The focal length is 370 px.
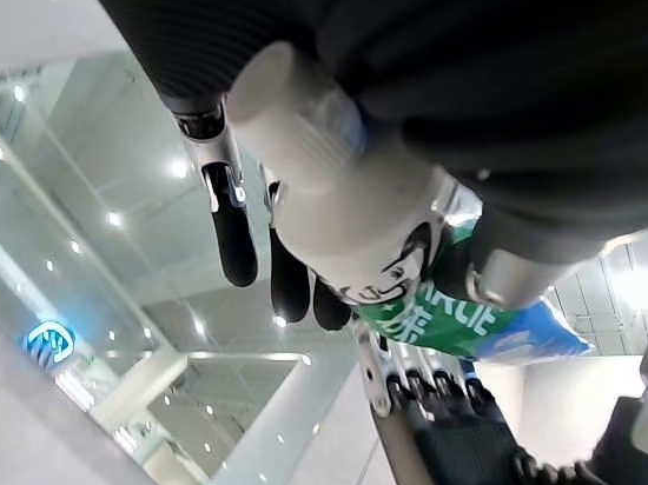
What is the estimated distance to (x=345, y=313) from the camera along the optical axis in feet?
0.465

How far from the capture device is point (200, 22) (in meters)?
0.070

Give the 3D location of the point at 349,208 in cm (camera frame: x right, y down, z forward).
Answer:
(0.6, -0.8, 8.5)

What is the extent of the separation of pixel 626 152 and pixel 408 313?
0.082 metres

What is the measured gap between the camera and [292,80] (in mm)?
69

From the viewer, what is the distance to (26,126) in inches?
20.23

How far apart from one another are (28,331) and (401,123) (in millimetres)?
560

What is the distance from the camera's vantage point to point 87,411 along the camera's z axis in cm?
48.7

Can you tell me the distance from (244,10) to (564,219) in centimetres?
6.9

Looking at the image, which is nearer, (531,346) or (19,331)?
(531,346)

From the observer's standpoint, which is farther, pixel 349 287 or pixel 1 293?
pixel 1 293

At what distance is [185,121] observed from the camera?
11.0 cm

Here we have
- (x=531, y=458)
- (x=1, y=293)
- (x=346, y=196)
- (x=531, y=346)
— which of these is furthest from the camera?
(x=1, y=293)

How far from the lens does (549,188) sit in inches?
2.53

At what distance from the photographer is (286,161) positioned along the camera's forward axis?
0.256 feet

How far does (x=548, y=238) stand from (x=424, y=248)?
3.1 centimetres

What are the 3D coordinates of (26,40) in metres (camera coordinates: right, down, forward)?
(-0.416, -0.282, 0.529)

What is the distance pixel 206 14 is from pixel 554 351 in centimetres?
16.3

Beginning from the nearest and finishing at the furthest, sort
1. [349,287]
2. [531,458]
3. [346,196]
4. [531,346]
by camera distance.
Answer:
[346,196] < [349,287] < [531,346] < [531,458]

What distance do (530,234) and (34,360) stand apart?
572 mm

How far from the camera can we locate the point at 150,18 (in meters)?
0.069

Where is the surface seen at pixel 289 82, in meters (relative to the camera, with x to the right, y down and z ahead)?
(-0.006, -0.029, 0.069)

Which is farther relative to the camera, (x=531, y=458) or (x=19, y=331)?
(x=19, y=331)
